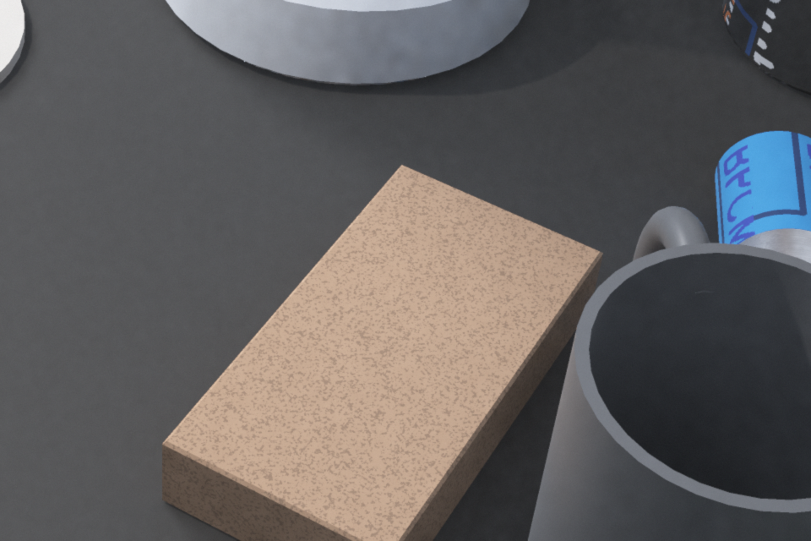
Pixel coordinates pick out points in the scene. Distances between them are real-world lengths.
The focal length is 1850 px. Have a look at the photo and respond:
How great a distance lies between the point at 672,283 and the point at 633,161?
0.476 feet

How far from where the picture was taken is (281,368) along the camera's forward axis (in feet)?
1.46

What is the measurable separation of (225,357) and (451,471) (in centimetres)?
7.8

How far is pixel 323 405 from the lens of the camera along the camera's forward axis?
0.44m

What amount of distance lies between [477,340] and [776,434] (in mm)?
76

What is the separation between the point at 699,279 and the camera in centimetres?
40.5

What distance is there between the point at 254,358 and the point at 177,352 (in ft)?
0.12

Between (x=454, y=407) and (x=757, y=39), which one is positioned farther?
(x=757, y=39)

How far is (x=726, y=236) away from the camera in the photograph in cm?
49.5

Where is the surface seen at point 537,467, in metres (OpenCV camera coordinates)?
(0.033, 0.049, 0.460)

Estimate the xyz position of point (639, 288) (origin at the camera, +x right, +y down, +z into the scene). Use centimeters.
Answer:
(5.1, 0.4, 39.9)

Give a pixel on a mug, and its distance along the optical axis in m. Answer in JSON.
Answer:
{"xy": [686, 398], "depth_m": 0.434}

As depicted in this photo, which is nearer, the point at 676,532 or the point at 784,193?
the point at 676,532

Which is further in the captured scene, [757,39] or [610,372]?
[757,39]

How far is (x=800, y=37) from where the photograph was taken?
21.93 inches

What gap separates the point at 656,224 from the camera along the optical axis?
429mm

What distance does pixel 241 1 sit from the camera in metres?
0.54

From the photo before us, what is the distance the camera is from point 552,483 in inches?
15.56
